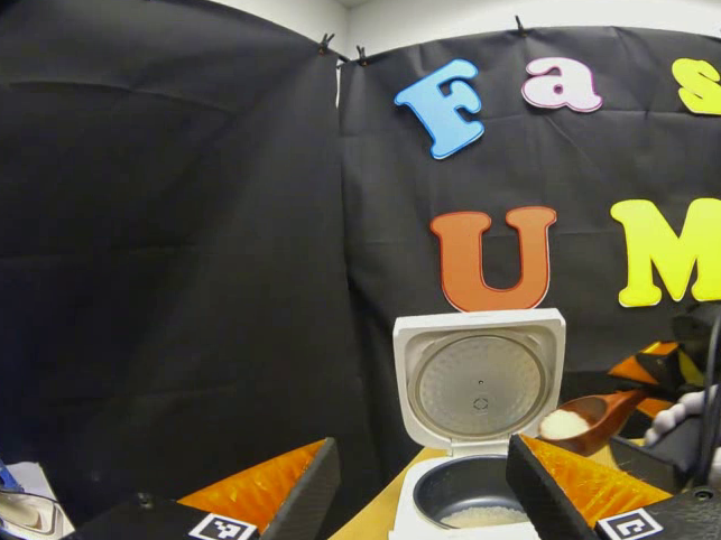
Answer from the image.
distant one of the dark inner pot located at 465,493, the spot at pixel 146,287:
the spot at pixel 146,287
depth to the spot at pixel 368,368:
36.6 inches
proximity winner the spot at pixel 249,84 vs the spot at pixel 655,202:
the spot at pixel 655,202
the spot at pixel 240,133 depth:
30.0 inches
spatial distance the spot at pixel 146,287 to the dark inner pot located at 465,493:
27.1 inches
farther from viewpoint the spot at pixel 464,39 vs the spot at pixel 538,269:
the spot at pixel 464,39
